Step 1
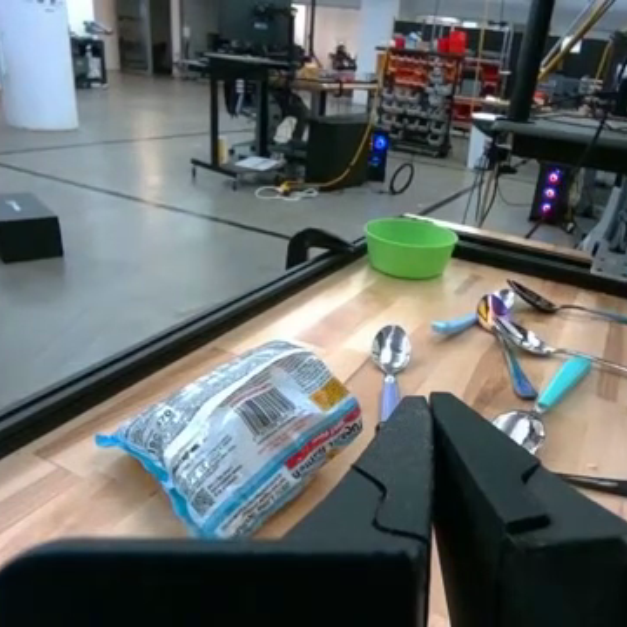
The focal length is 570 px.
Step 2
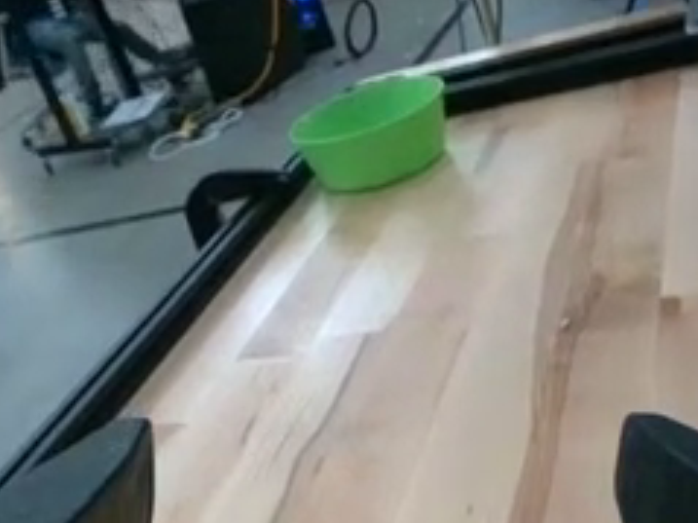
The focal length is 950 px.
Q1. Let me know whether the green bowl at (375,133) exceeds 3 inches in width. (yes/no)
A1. yes

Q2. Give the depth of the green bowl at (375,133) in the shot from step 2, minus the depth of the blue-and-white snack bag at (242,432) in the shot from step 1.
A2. 14.8 inches

